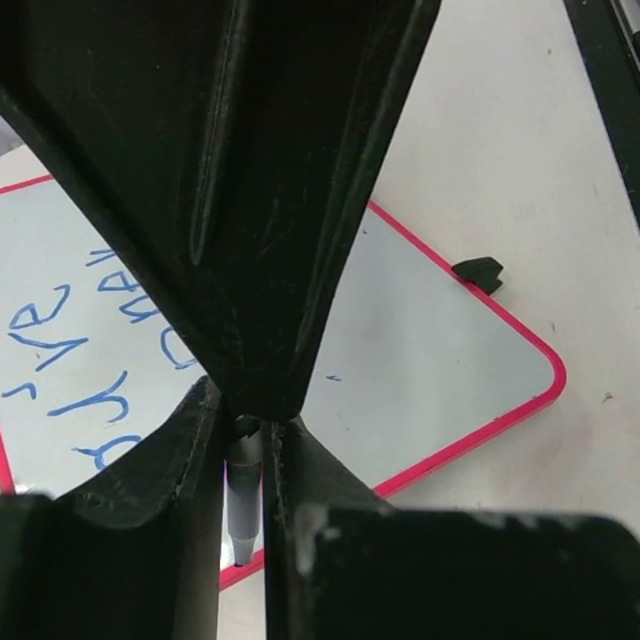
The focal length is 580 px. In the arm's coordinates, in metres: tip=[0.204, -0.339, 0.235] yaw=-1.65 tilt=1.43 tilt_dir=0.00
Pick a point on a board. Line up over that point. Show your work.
Board: at (439, 372)
Going straight down, the gripper lands at: (450, 538)
Gap right in the image: about 0.018 m
Gap up in the image: about 0.072 m
Image right, in the arm's axes = (cos(yaw), sin(yaw)) = (cos(-1.65), sin(-1.65)) = (-0.079, -0.997)
Image up, in the arm's axes = (-sin(yaw), cos(yaw)) = (0.997, -0.079)
Move = gap right * image right + gap up * image up = 0.018 * (-0.079, -0.997) + 0.072 * (0.997, -0.079) = (0.070, -0.024) m
Target = tip + move = (0.204, -0.339) + (0.070, -0.024) = (0.274, -0.363) m
Distance to move = sqrt(0.070^2 + (-0.024)^2) = 0.074 m
Lined up already (within 0.02 m)? 0.074 >= 0.02, so no
